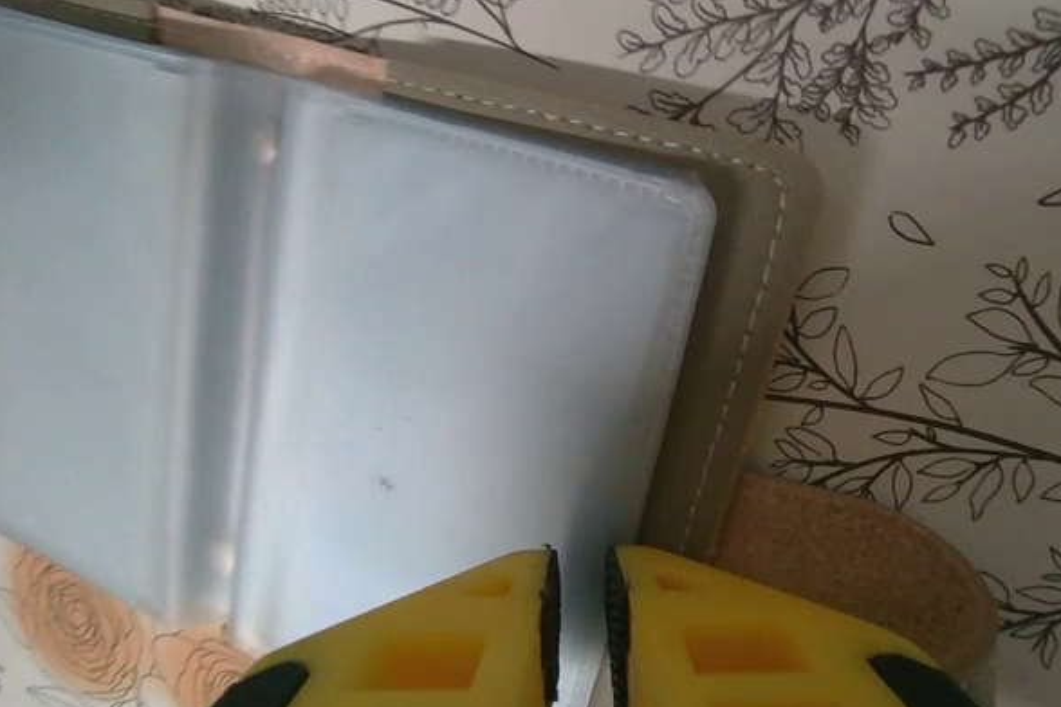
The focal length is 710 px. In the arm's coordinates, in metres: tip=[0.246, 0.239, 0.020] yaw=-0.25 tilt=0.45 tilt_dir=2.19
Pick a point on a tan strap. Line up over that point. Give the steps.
Tan strap: pixel (841, 556)
Going straight down, the gripper lands at: (592, 568)
Offset right in the picture ≈ 0.031 m
Offset up in the picture ≈ 0.004 m
Picture right, in the arm's axes = (cos(yaw), sin(yaw)) = (cos(-0.25), sin(-0.25)) = (0.969, -0.247)
Picture up, in the arm's axes = (-sin(yaw), cos(yaw)) = (0.247, 0.969)
Move = offset right × picture right + offset up × picture up = 0.031 × (0.969, -0.247) + 0.004 × (0.247, 0.969) = (0.031, -0.004) m
Goal = tip + move = (0.246, 0.239) + (0.031, -0.004) = (0.277, 0.235) m
Length of the move = √(0.031² + (-0.004)²) = 0.031 m
Lined up before the move (within 0.02 m)? 0.031 ≥ 0.02, so no
